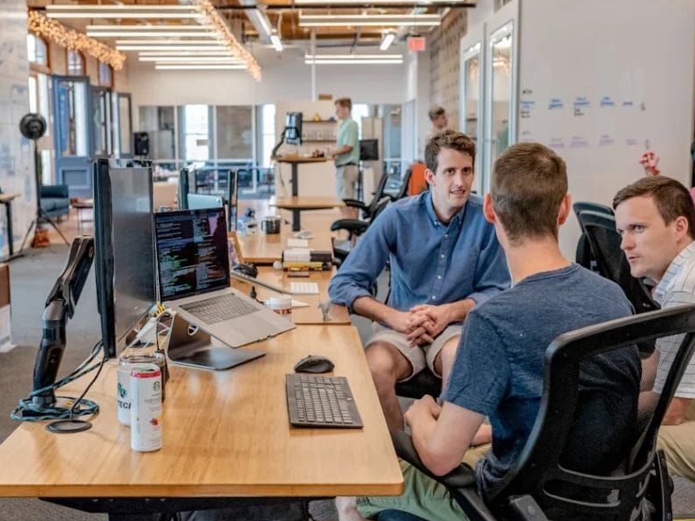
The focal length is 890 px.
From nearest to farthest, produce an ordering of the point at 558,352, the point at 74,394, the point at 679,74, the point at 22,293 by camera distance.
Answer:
the point at 558,352 < the point at 74,394 < the point at 679,74 < the point at 22,293

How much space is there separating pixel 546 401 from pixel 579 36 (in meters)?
4.34

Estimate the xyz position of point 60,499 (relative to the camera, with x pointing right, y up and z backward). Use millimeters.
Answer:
(-496, -413, -1524)

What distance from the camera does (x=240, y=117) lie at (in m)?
21.4

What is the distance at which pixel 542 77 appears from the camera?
5.44 meters

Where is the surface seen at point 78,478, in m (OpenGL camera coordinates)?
(-0.47, -0.38, -1.53)

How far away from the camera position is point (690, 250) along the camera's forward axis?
7.35ft

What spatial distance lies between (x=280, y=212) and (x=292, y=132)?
0.97 m

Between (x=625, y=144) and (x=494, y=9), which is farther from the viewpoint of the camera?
(x=494, y=9)

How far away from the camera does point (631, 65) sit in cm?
541

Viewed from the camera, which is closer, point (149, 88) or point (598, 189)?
point (598, 189)

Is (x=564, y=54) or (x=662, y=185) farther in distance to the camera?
(x=564, y=54)

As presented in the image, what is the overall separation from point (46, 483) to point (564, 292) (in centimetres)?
99

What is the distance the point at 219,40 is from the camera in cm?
1387

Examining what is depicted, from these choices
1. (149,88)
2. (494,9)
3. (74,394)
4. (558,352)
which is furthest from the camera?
(149,88)

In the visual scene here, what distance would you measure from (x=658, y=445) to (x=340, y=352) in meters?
0.86

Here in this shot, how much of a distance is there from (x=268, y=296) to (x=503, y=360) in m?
1.73

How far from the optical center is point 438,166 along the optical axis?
3.20 m

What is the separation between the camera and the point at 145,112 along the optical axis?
2119cm

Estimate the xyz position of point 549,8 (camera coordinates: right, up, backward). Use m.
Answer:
(1.21, 1.52, -5.40)

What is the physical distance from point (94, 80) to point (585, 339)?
18002mm

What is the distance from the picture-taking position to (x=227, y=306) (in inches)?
98.3

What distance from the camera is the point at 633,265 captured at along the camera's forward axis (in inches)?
91.2
